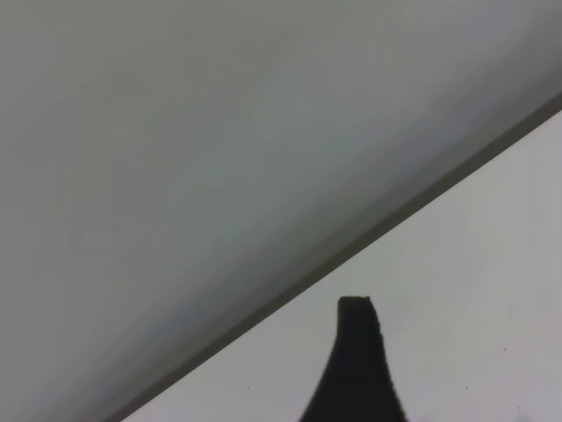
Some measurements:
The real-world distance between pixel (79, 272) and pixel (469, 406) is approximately 10.8 inches.
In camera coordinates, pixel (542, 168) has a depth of 16.2 inches.
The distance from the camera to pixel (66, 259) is 14.0 inches.
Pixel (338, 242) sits 19.2 inches from the camera.
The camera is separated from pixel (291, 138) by 14.4 inches.
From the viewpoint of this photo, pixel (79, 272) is 14.5 inches away.
